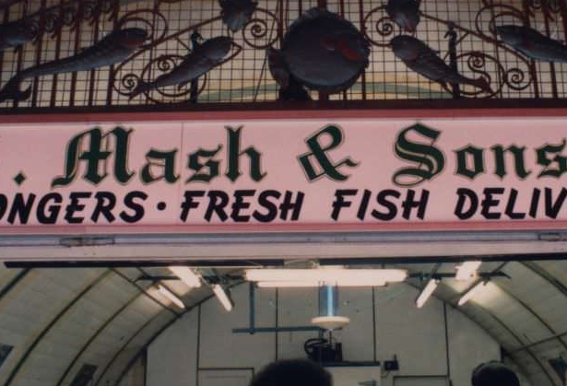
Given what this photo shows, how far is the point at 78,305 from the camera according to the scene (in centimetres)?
1094

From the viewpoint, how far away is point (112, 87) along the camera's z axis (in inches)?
147

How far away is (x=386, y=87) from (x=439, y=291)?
1081 centimetres

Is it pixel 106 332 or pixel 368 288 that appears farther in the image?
pixel 368 288

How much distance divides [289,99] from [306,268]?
16.5 ft

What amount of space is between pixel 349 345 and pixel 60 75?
530 inches

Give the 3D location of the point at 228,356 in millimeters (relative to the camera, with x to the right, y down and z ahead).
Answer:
(-1269, 3813, 16717)

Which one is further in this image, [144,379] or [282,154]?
[144,379]

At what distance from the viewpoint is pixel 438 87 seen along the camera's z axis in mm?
6274

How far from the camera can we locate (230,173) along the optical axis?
11.1 ft

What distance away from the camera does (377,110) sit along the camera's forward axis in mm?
3421

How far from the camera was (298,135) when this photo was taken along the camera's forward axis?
340cm

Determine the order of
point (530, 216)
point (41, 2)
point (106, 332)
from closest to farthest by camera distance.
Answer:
point (530, 216) → point (41, 2) → point (106, 332)

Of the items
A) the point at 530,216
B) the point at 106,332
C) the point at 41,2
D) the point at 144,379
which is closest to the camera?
the point at 530,216

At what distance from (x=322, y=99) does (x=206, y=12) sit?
1.83 m

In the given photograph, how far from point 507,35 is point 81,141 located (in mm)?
2142

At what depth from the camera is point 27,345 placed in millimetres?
10445

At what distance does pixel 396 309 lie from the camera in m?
16.9

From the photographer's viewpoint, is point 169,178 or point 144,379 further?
point 144,379

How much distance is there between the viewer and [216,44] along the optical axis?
11.9 ft

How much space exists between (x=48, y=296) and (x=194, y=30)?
6963mm

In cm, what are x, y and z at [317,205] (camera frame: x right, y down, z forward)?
(16, 6, 330)

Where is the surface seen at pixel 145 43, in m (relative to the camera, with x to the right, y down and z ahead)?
(-0.70, -0.76, 3.79)
